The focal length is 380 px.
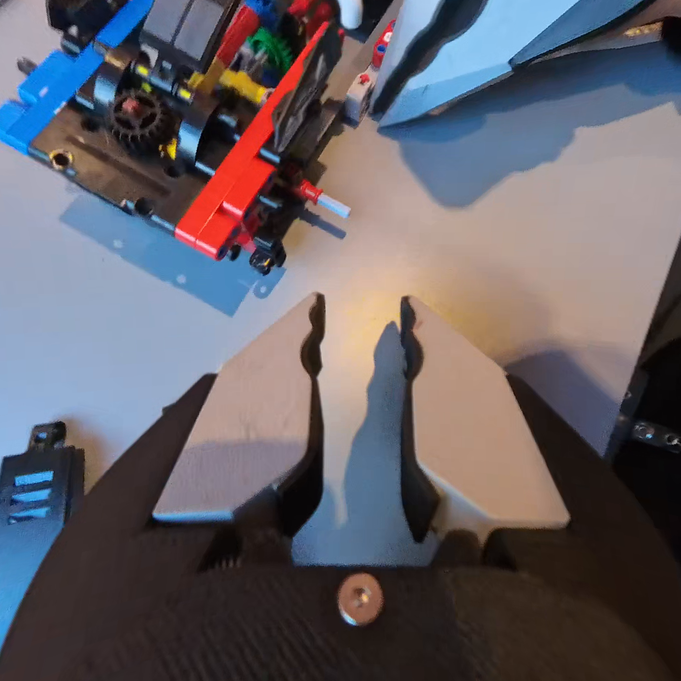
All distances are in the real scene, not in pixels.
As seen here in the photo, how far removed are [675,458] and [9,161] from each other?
35.7 cm

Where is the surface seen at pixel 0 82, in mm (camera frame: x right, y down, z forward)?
(-159, -122, 189)

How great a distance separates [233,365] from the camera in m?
0.099

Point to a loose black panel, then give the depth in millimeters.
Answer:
[33, 503], 144 millimeters

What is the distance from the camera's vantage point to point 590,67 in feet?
0.663

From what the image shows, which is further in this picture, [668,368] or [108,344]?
[668,368]

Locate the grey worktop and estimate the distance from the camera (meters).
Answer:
(500, 224), 0.184 meters

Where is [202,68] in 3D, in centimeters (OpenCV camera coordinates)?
(-4.5, -8.9, 12.6)

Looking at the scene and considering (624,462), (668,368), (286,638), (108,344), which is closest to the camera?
(286,638)

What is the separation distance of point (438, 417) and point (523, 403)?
2.1cm

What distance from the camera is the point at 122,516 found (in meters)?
0.066

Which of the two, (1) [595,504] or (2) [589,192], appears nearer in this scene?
(1) [595,504]

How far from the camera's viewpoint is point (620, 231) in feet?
0.606

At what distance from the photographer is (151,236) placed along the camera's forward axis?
0.583 ft

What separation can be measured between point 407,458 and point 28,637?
0.196 ft

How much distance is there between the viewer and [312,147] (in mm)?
175

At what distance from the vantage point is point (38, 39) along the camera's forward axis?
0.194 meters

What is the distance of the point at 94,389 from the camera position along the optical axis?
0.540 ft

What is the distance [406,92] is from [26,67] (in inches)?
5.90
